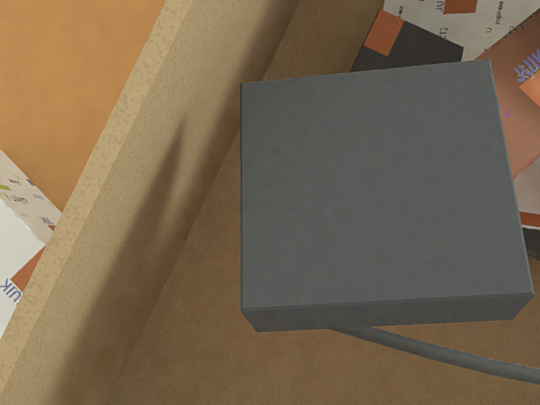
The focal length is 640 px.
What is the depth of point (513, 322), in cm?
38.1
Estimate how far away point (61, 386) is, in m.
0.231
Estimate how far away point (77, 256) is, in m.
0.175
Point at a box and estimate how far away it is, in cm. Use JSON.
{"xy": [378, 201], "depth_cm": 19.1}
